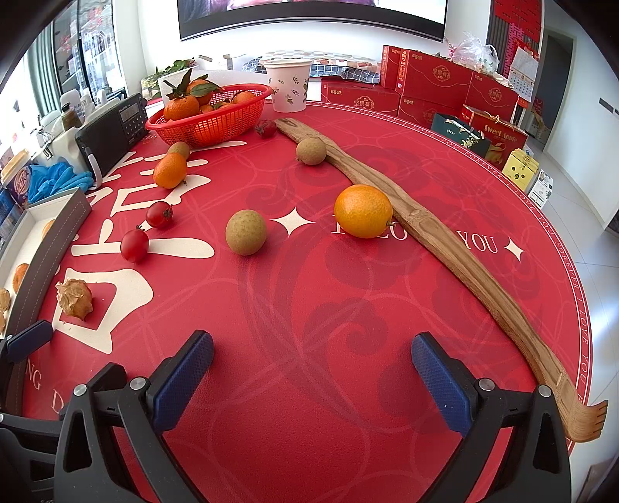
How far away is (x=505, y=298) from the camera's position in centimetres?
11.8

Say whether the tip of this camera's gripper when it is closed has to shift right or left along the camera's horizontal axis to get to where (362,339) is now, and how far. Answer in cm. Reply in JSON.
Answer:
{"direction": "right", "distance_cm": 2.5}

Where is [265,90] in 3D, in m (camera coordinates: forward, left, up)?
(0.258, 0.064, 0.238)

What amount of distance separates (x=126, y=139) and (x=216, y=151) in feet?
0.672

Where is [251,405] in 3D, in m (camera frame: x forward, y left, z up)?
(0.095, 0.028, -0.066)

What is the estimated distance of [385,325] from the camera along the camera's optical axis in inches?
4.72

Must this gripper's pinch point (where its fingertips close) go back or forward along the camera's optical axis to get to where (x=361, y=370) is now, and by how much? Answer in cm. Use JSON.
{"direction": "back", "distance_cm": 2.3}

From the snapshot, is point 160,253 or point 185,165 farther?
point 185,165

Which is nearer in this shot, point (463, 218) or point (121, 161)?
point (463, 218)

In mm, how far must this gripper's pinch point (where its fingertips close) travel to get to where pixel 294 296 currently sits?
22

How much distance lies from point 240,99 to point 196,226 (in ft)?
0.679

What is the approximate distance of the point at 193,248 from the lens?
0.493ft

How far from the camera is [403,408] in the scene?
0.093 metres

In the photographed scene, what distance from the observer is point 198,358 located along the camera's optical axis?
0.303 ft

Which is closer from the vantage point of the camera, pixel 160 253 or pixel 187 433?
pixel 187 433

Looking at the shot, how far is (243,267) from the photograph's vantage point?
142 millimetres

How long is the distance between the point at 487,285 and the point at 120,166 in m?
0.444

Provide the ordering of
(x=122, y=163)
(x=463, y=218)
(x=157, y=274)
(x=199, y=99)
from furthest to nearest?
(x=122, y=163) → (x=199, y=99) → (x=463, y=218) → (x=157, y=274)

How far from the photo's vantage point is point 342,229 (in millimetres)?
161

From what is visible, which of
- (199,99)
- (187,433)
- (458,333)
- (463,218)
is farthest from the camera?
(199,99)

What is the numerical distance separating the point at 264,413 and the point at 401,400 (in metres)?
0.065

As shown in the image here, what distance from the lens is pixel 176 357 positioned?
80 millimetres

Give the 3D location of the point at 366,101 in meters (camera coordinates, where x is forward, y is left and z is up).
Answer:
(1.041, -0.291, 0.879)

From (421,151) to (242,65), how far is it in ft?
5.184

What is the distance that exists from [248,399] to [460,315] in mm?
126

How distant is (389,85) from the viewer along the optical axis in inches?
41.02

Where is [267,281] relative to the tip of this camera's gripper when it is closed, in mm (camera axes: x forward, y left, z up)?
(6, 27, 27)
